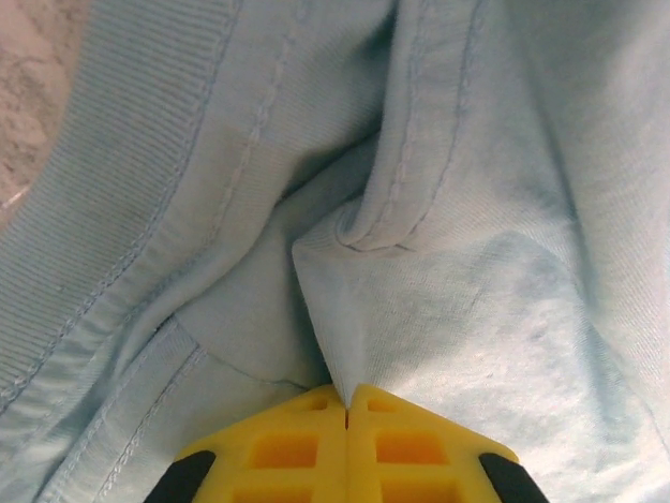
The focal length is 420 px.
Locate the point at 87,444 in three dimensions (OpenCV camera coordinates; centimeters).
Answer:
(-4.9, 3.8, 8.2)

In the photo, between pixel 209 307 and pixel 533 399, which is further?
pixel 533 399

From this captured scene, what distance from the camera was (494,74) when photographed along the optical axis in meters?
0.06

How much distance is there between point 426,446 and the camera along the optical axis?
0.07 meters

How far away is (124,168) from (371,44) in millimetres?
41

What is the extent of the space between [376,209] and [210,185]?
26 millimetres

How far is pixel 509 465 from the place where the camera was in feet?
0.19

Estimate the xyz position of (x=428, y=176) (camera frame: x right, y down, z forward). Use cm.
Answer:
(1.4, -1.1, 6.4)

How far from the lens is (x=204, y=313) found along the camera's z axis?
78 millimetres

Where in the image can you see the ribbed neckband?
[109, 208]

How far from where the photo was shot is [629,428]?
0.13 m

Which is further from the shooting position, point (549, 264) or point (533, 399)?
point (533, 399)

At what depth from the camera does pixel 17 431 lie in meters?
0.07

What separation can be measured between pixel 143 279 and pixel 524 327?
8.6 centimetres

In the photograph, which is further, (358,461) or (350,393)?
(350,393)

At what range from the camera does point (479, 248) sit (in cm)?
9.0

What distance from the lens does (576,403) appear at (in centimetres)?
12.2
